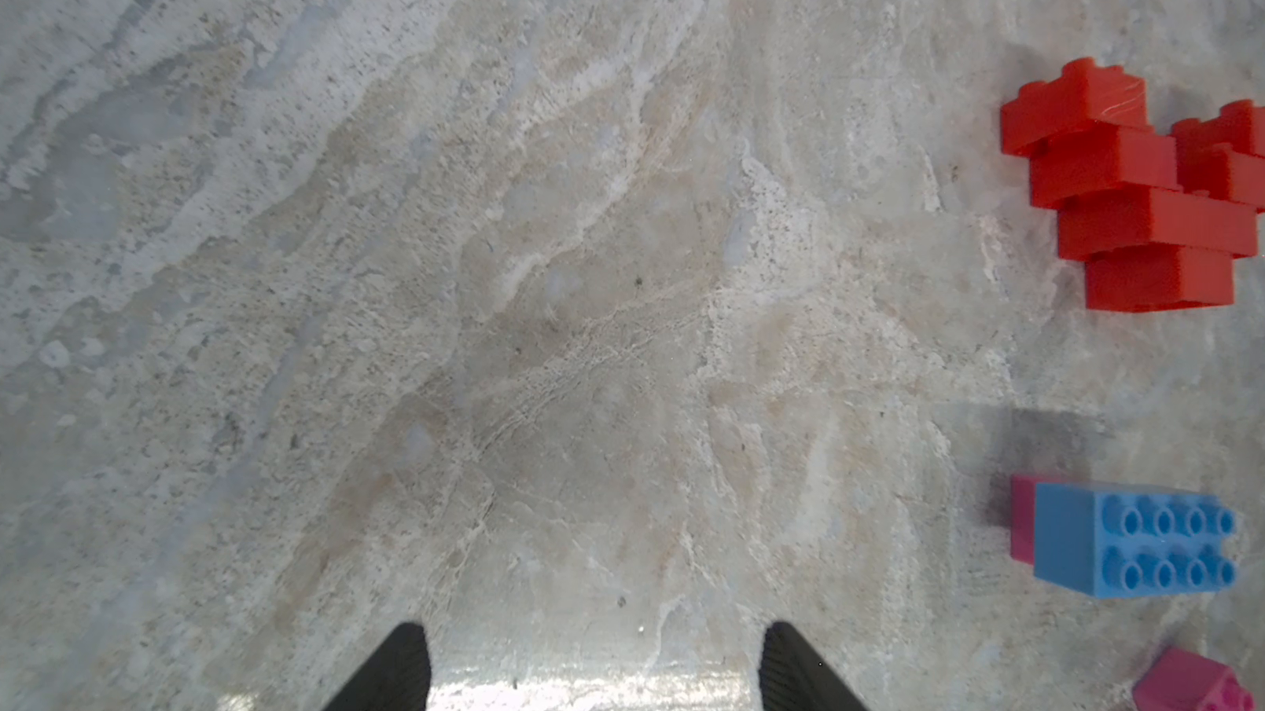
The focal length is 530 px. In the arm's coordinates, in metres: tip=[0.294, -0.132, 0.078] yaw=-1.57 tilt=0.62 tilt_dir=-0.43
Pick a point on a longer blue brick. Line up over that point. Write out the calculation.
Longer blue brick: pixel (1134, 539)
Going straight down, the gripper lands at: (535, 543)
Error right in the picture ~ 0.194 m
Error up in the picture ~ -0.005 m
Picture right, in the arm's axes = (cos(yaw), sin(yaw)) = (cos(-1.57), sin(-1.57)) = (0.001, -1.000)
Picture up, in the arm's axes = (-sin(yaw), cos(yaw)) = (1.000, 0.001)
Move = error right * picture right + error up * picture up = 0.194 * (0.001, -1.000) + (-0.005) * (1.000, 0.001) = (-0.005, -0.194) m
New position = tip + move = (0.294, -0.132) + (-0.005, -0.194) = (0.289, -0.326) m
Length of the move = sqrt((-0.005)**2 + (-0.194)**2) = 0.194 m
Lined up before the move (within 0.02 m)? 0.194 >= 0.02, so no
